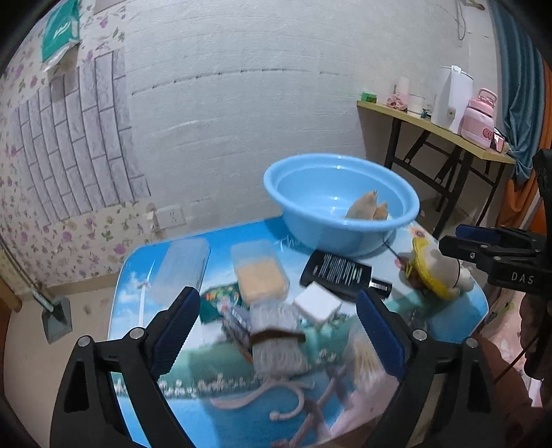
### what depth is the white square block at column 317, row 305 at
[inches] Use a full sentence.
The distance from the camera to the white square block at column 317, row 305 is 8.8 inches.

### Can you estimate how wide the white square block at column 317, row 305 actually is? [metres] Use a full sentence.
The width of the white square block at column 317, row 305 is 0.040 metres.

